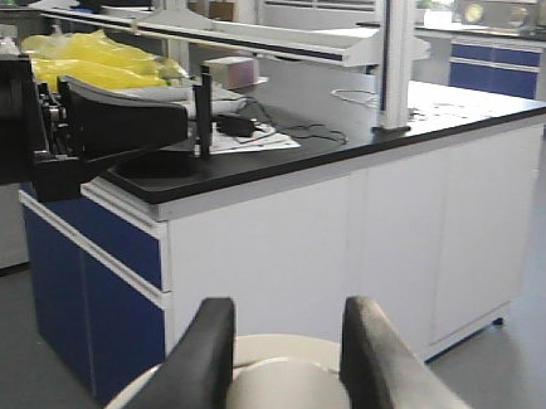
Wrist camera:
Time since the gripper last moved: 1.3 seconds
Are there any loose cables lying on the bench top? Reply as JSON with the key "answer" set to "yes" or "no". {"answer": "yes"}
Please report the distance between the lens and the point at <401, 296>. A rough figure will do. 166 cm
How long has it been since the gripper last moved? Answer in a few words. 1.3 seconds
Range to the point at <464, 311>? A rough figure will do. 190 cm
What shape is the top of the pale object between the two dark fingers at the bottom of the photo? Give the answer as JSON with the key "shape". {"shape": "rounded"}
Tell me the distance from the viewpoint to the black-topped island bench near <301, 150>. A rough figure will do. 136 cm
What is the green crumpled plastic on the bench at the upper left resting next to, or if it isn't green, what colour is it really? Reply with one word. Yellow
